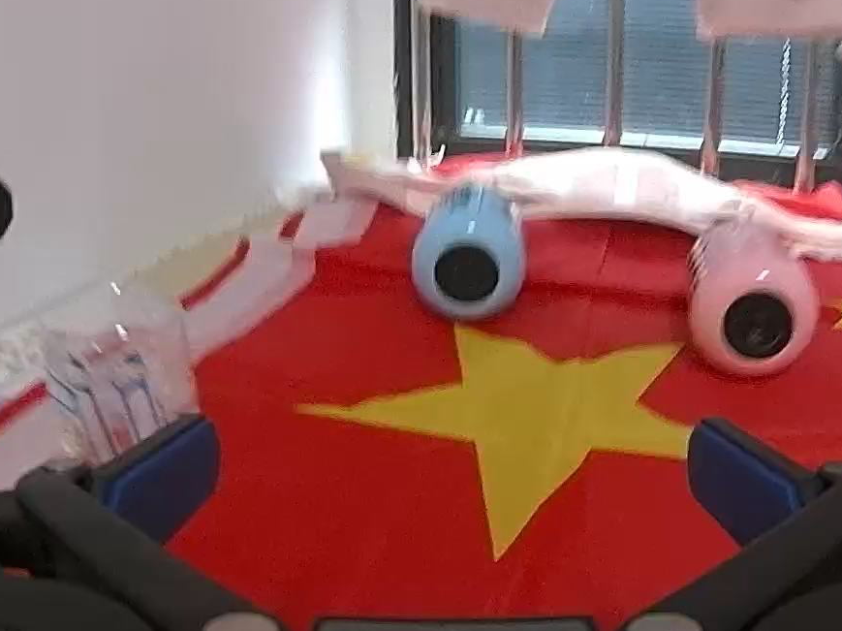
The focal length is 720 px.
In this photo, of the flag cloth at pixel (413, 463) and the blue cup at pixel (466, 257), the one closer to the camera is the flag cloth.
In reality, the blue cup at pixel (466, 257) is 3.0in wide.
